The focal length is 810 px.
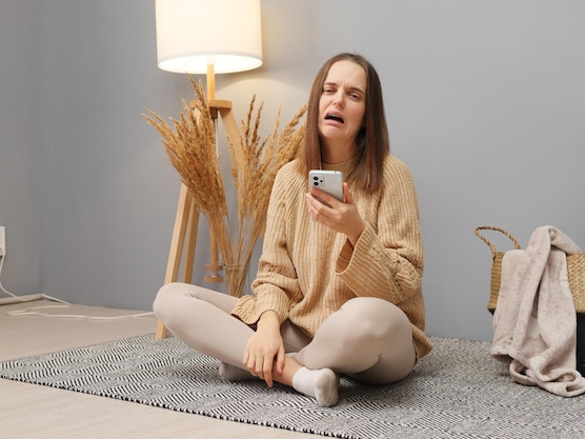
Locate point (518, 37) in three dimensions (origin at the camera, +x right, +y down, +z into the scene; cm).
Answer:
(60, -48, 214)

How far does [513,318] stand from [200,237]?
1.32 metres

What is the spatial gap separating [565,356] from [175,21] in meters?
1.43

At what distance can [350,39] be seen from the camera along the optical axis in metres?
2.43

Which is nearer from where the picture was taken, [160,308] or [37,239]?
[160,308]

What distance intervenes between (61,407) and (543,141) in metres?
1.35

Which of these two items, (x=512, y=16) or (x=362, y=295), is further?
(x=512, y=16)

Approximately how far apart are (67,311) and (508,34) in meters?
1.82

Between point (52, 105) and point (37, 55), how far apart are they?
226mm

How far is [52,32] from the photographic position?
3200mm

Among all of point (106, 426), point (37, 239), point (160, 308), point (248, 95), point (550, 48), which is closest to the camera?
point (106, 426)

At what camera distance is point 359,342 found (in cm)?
146

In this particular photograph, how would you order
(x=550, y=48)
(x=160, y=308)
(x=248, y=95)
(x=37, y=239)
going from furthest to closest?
(x=37, y=239)
(x=248, y=95)
(x=550, y=48)
(x=160, y=308)

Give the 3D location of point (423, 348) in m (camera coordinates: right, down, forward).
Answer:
(0.28, 0.28, 1.73)

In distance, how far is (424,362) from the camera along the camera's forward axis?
193 centimetres

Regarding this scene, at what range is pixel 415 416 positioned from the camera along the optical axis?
1419mm

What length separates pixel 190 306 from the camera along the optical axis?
1.66m

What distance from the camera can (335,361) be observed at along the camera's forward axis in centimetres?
149

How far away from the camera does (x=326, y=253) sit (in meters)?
1.71

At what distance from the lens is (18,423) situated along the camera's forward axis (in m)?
1.43

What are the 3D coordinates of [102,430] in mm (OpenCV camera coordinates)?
(-322, 357, 1371)

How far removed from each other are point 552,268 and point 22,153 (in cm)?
223
